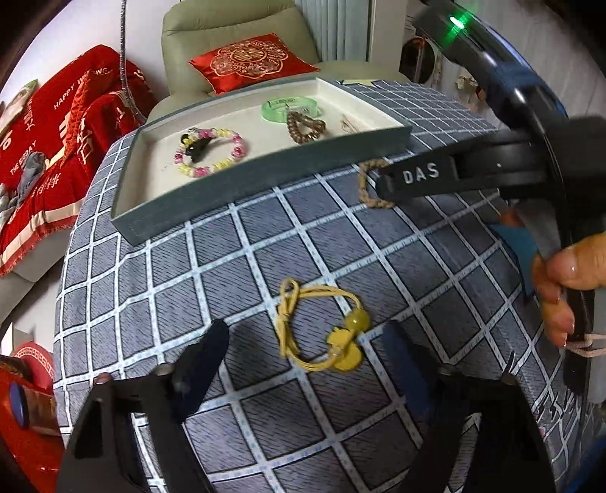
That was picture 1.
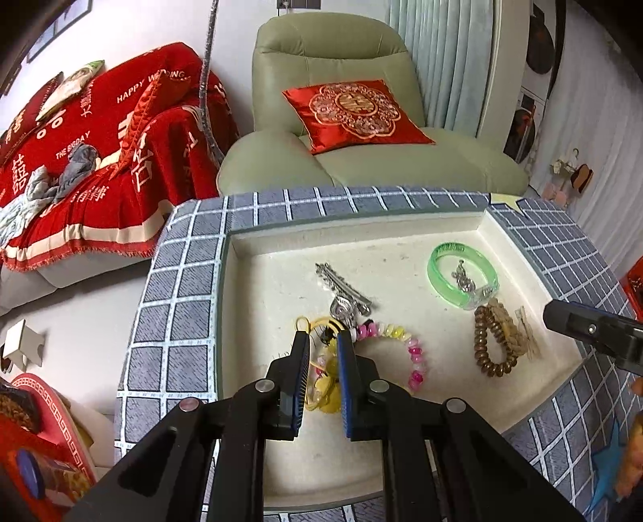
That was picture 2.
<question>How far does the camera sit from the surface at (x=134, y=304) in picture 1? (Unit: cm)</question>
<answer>About 13.4 cm.</answer>
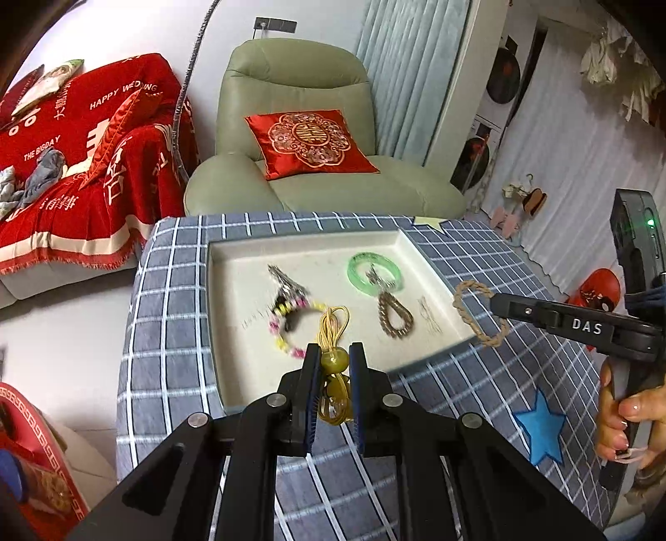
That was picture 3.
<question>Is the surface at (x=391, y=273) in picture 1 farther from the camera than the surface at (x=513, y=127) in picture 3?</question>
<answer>Nope.</answer>
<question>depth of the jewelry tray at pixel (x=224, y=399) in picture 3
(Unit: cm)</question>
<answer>About 17.6 cm.</answer>
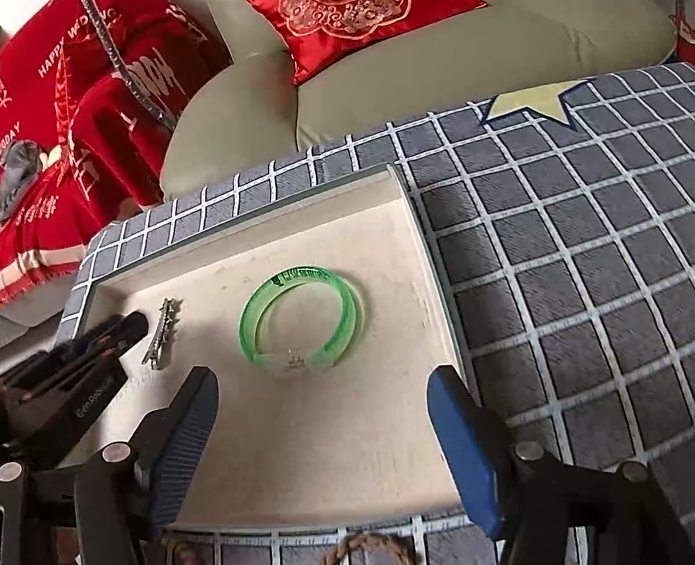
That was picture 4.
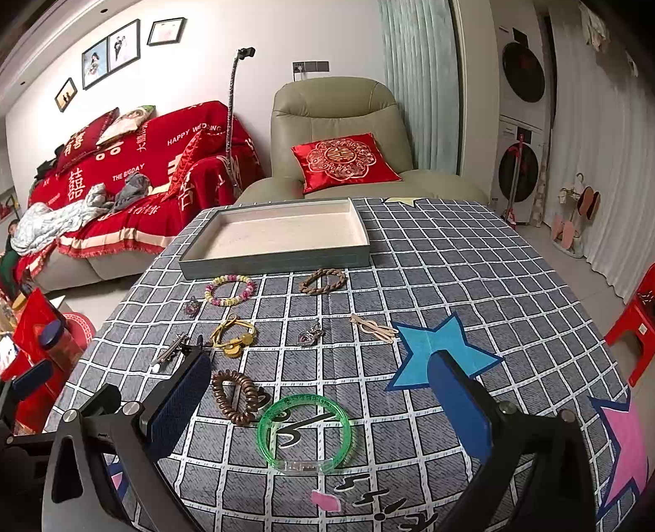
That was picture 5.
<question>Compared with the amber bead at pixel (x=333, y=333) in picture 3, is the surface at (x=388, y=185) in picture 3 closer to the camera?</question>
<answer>Nope.</answer>
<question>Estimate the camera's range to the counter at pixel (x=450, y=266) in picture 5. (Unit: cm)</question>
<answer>About 36.5 cm.</answer>
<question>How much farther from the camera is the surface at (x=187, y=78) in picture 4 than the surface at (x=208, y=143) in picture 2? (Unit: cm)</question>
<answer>43.9 cm.</answer>
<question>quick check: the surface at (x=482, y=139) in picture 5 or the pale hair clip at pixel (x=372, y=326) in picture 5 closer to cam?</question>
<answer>The pale hair clip at pixel (x=372, y=326) in picture 5.</answer>
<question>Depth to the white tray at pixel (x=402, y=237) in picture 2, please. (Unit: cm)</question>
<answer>About 25.1 cm.</answer>
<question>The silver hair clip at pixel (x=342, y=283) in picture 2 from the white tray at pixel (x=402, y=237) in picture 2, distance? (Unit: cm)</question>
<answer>About 9.5 cm.</answer>
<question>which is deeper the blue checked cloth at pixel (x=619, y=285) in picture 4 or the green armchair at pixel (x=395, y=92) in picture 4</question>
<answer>The green armchair.</answer>
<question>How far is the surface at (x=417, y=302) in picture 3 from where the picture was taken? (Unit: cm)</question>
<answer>About 33.4 cm.</answer>
